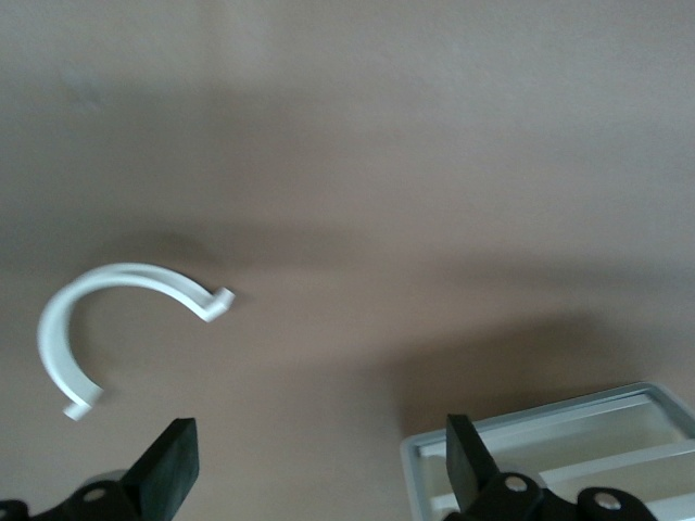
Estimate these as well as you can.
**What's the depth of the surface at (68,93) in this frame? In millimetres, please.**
Estimated at 305 millimetres.

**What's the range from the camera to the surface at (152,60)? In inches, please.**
Roughly 11.8 inches.

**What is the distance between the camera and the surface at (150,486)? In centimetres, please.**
It's 11.5 centimetres away.

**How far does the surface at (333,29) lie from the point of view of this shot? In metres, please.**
The camera is 0.300 metres from the surface at (333,29).

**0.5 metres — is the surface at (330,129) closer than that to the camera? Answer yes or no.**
yes

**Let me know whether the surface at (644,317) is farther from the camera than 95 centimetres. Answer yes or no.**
no

